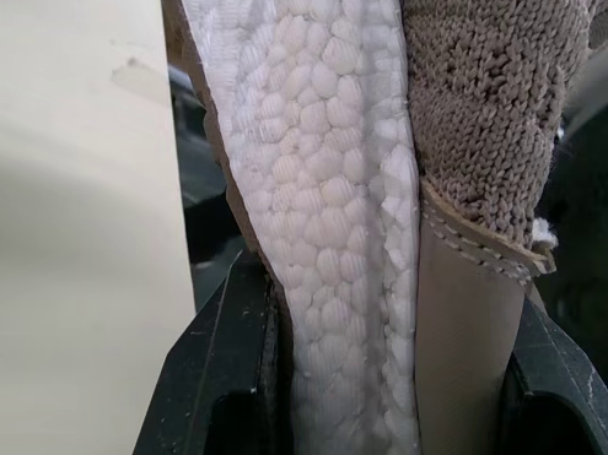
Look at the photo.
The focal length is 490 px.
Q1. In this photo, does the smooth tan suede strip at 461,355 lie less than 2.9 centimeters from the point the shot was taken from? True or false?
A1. false

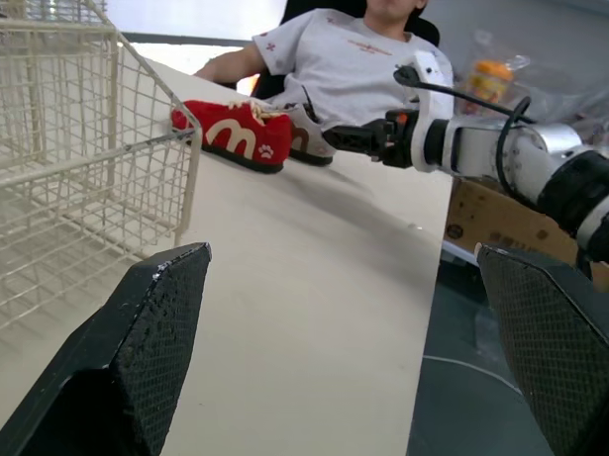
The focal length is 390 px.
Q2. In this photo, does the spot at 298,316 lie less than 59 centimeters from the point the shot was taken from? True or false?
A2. true

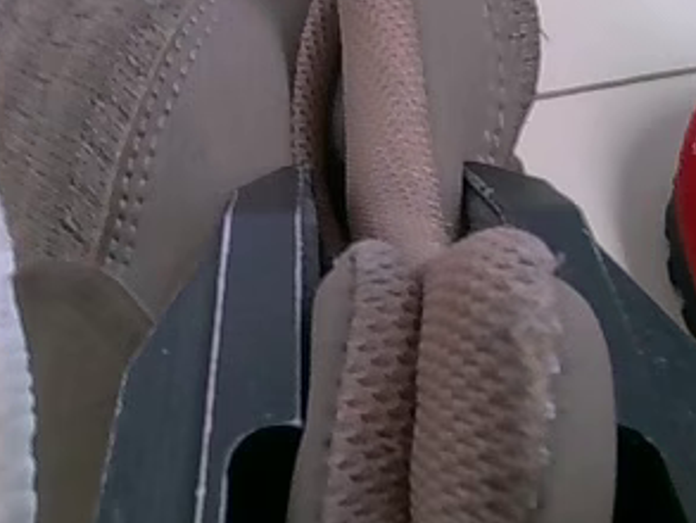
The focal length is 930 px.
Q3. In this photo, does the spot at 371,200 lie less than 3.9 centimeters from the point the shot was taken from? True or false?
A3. false

